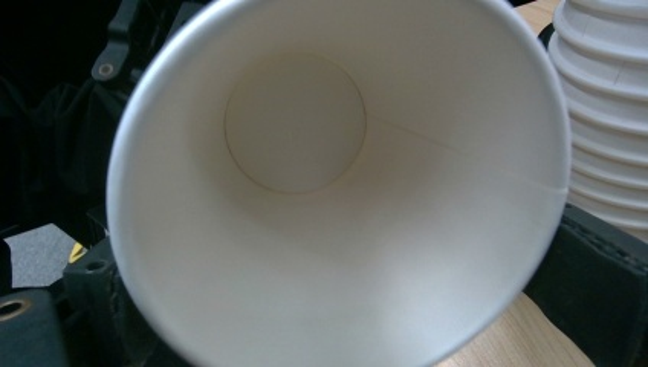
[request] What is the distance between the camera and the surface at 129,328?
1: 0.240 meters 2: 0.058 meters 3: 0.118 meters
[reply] 2
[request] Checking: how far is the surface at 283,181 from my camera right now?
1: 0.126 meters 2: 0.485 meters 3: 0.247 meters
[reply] 1
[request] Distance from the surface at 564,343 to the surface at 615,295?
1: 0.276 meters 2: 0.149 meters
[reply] 2
